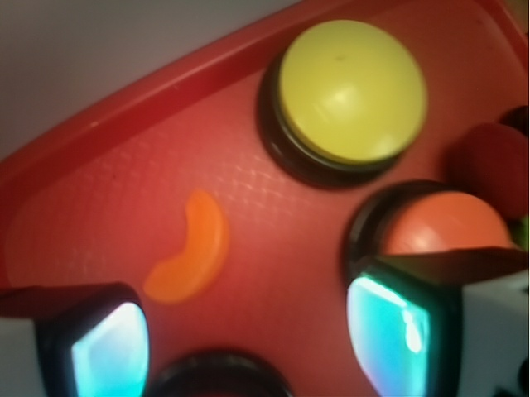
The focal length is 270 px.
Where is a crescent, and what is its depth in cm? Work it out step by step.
Position in the image: (193, 252)
Edges: (167, 304), (219, 206)
Size in the image = sqrt((219 - 167)**2 + (304 - 206)**2) = 111 px
Physical size ~ 5.6 cm
Distance = focal length * physical size / size in the image = 270 * 5.6 / 111 = 13.6 cm
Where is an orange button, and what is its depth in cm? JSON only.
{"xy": [443, 224], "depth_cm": 11.8}
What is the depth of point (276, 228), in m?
0.149
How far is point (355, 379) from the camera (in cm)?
14.4
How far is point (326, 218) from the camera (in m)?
0.151
